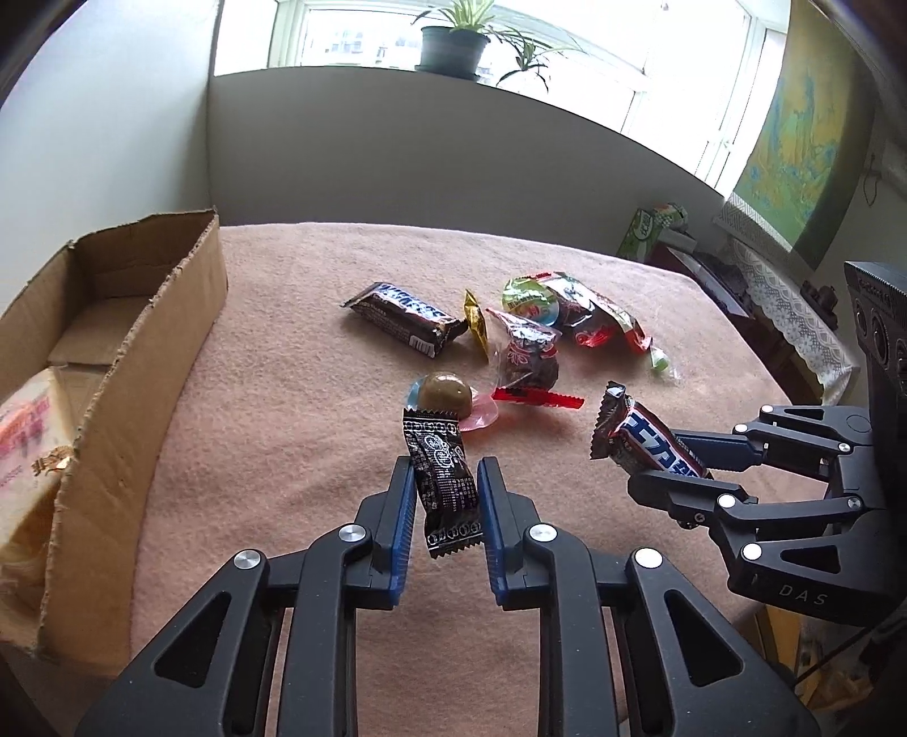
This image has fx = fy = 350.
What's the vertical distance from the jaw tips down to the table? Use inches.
1.0
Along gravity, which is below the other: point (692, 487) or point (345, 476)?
point (345, 476)
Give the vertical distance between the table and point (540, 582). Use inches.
2.8
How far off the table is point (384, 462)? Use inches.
0.0
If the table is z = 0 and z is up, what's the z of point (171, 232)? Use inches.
2.0
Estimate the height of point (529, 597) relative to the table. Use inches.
2.7
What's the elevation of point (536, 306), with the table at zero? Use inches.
0.6
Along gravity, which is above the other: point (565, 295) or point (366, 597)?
point (366, 597)
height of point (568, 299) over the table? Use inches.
0.9
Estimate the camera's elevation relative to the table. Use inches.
5.5
